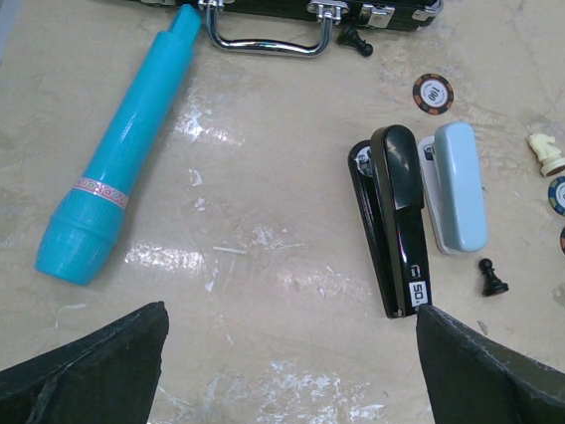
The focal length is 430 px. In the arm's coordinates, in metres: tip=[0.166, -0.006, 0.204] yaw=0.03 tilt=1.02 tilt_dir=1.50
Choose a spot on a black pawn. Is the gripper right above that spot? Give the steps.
Black pawn: at (493, 286)
Where the gripper would land: (260, 314)
Gap right in the picture ≈ 0.196 m
Gap up in the picture ≈ 0.025 m
Picture right, in the arm's axes = (cos(yaw), sin(yaw)) = (cos(0.03), sin(0.03)) = (1.000, 0.030)
Picture up, in the arm's axes = (-sin(yaw), cos(yaw)) = (-0.030, 1.000)
Move = gap right * picture right + gap up * picture up = 0.196 * (1.000, 0.030) + 0.025 * (-0.030, 1.000) = (0.195, 0.031) m
New position = tip + move = (0.166, -0.006) + (0.195, 0.031) = (0.361, 0.025) m
Length of the move = sqrt(0.195^2 + 0.031^2) = 0.197 m
Lined up (within 0.02 m)? 0.197 >= 0.02, so no
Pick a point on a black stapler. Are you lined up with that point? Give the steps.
Black stapler: at (383, 156)
Where the gripper would land: (260, 314)
Gap right in the picture ≈ 0.081 m
Gap up in the picture ≈ 0.112 m
Picture right, in the arm's axes = (cos(yaw), sin(yaw)) = (cos(0.03), sin(0.03)) = (1.000, 0.030)
Picture up, in the arm's axes = (-sin(yaw), cos(yaw)) = (-0.030, 1.000)
Move = gap right * picture right + gap up * picture up = 0.081 * (1.000, 0.030) + 0.112 * (-0.030, 1.000) = (0.078, 0.114) m
New position = tip + move = (0.166, -0.006) + (0.078, 0.114) = (0.244, 0.108) m
Length of the move = sqrt(0.078^2 + 0.114^2) = 0.138 m
Lined up (within 0.02 m)? 0.138 >= 0.02, so no
